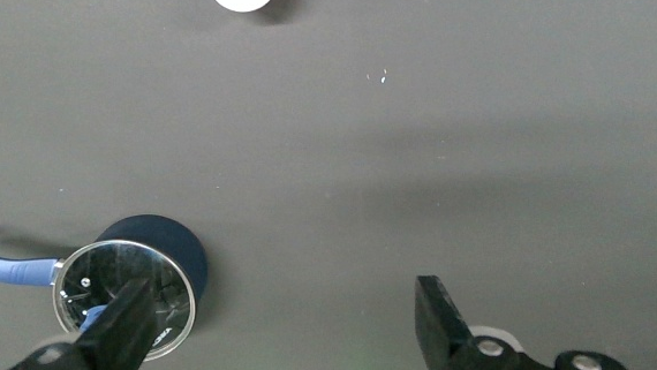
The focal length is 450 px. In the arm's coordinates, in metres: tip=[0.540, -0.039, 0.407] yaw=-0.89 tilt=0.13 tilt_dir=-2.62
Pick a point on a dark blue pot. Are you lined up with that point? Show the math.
Dark blue pot: pixel (179, 254)
Going straight down, the gripper lands at: (313, 116)
Error right in the image ≈ -0.171 m
Error up in the image ≈ -0.163 m
Image right, in the arm's axes = (cos(yaw), sin(yaw)) = (cos(-0.89), sin(-0.89)) = (0.629, -0.777)
Image up, in the arm's axes = (-sin(yaw), cos(yaw)) = (0.777, 0.629)
Move = error right × image right + error up × image up = -0.171 × (0.629, -0.777) + (-0.163) × (0.777, 0.629) = (-0.234, 0.030) m
New position = tip + move = (0.540, -0.039) + (-0.234, 0.030) = (0.306, -0.009) m
Distance to move = √((-0.234)² + 0.030²) = 0.236 m
Lined up (within 0.02 m)? 0.236 ≥ 0.02, so no
